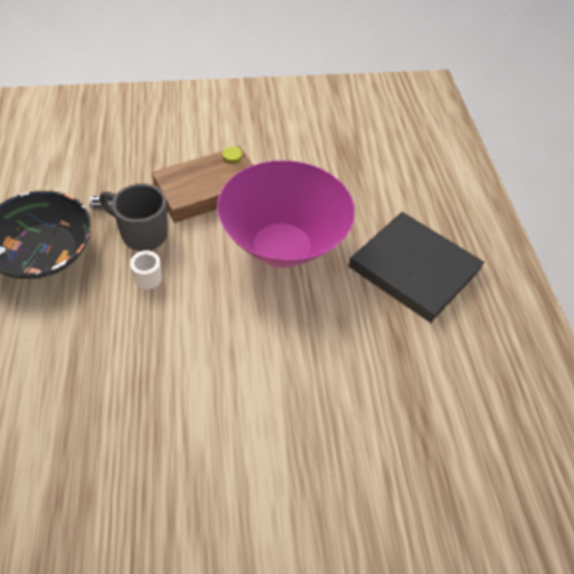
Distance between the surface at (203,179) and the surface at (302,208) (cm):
15.4
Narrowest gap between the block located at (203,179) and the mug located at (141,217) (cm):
1.0
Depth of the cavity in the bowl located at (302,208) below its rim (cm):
7.6
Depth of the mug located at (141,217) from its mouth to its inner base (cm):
6.1
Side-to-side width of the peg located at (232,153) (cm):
2.9
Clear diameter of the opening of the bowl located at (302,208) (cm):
17.5
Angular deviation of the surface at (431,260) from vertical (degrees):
90
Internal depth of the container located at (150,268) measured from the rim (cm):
2.8
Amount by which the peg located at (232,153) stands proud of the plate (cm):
1.0
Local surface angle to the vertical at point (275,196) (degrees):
34
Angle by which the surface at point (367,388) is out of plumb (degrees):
90
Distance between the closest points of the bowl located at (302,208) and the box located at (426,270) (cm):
3.7
